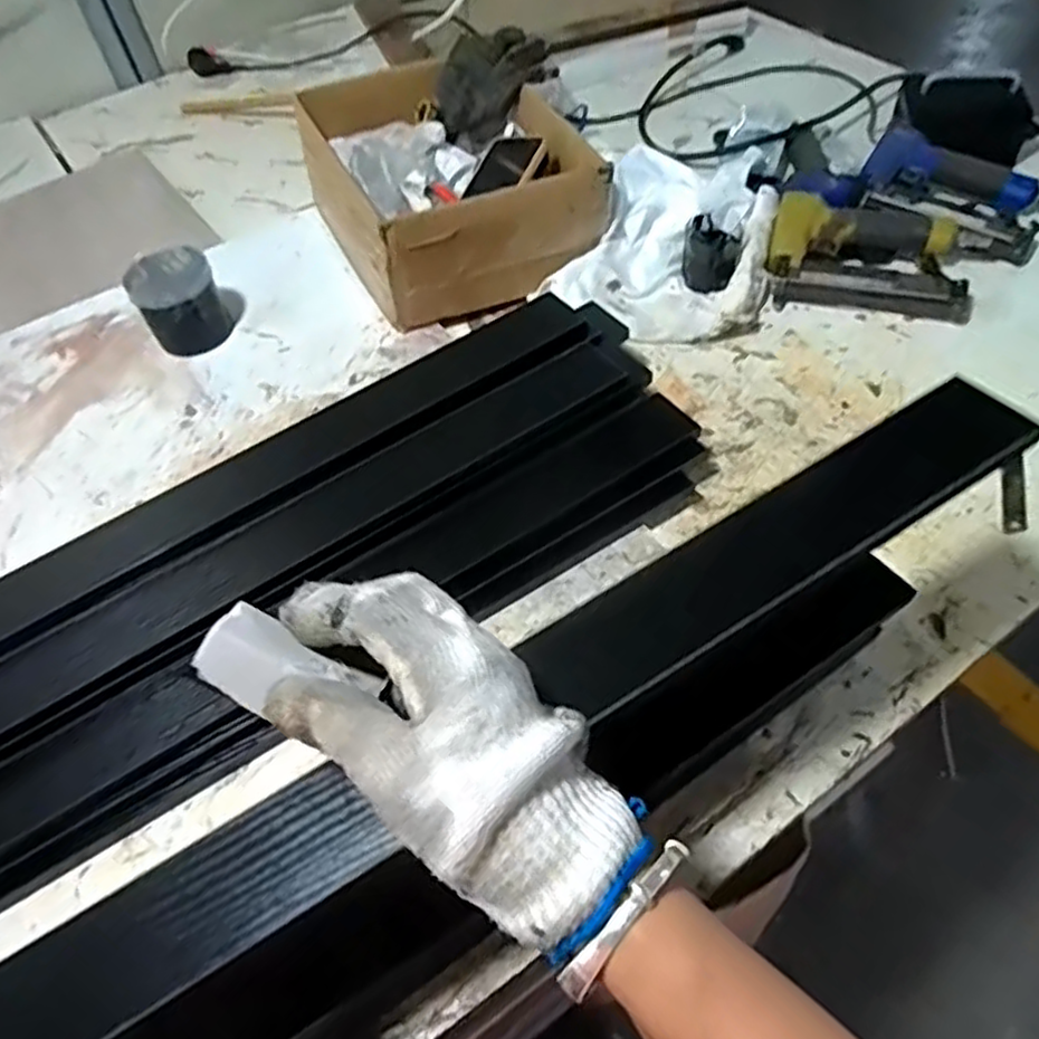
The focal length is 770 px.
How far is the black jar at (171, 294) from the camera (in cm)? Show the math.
Edges: (154, 251), (201, 355)
Real span ≈ 11.7 cm
Apparent span = √((201 − 154)² + (355 − 251)²) = 114 px
Depth = focal length × real span / apparent span = 770 × 11.7 / 114 = 79.0 cm
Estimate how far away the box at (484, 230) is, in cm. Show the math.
Edges: (325, 224), (600, 155)
Real span ≈ 31.8 cm
Apparent span = √((600 − 325)² + (224 − 155)²) = 284 px
Depth = focal length × real span / apparent span = 770 × 31.8 / 284 = 86.2 cm
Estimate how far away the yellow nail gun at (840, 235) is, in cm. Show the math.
Edges: (764, 266), (968, 285)
Real span ≈ 20.8 cm
Apparent span = √((968 − 764)² + (285 − 266)²) = 205 px
Depth = focal length × real span / apparent span = 770 × 20.8 / 205 = 78.1 cm
